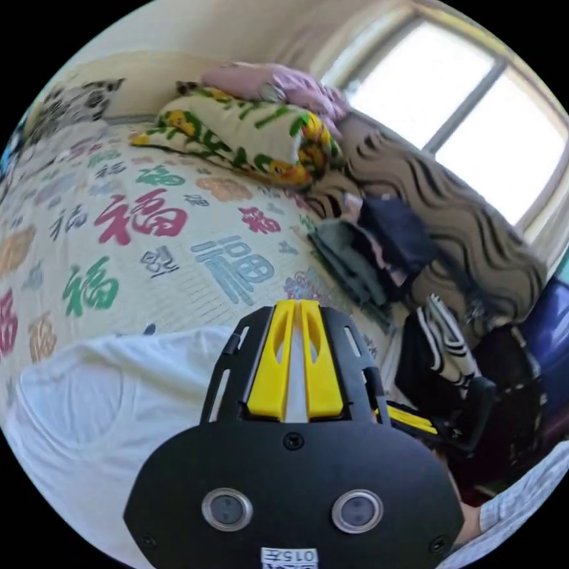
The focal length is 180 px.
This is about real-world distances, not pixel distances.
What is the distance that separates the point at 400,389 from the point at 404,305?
1.529 ft

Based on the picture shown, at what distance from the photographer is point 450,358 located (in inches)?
8.66

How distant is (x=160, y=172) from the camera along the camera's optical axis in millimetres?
455

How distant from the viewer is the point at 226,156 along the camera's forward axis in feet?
2.165

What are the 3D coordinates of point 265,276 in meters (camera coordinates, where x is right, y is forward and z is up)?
(-0.039, 0.384, 0.017)

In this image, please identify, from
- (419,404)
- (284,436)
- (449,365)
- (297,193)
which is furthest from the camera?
(297,193)

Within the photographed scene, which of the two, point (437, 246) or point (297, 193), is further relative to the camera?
point (297, 193)

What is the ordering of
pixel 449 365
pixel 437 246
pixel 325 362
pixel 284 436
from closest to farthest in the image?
pixel 284 436 < pixel 325 362 < pixel 449 365 < pixel 437 246

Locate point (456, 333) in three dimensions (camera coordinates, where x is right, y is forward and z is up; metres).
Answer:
(0.307, 0.231, -0.084)

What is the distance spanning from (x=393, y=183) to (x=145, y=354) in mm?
881

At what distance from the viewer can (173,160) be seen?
21.11 inches

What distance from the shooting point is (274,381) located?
0.068 m

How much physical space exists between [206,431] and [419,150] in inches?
38.53

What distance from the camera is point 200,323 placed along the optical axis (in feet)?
0.841

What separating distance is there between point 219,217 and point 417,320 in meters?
0.564

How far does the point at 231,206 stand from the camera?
495 millimetres

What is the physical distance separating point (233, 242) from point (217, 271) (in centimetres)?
10.1

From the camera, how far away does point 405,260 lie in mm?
379

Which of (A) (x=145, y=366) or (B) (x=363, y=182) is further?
(B) (x=363, y=182)

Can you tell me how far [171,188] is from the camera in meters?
0.426

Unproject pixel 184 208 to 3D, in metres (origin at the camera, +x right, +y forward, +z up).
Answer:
(-0.246, 0.398, 0.187)

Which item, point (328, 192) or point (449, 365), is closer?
point (449, 365)

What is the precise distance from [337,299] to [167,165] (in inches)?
28.03
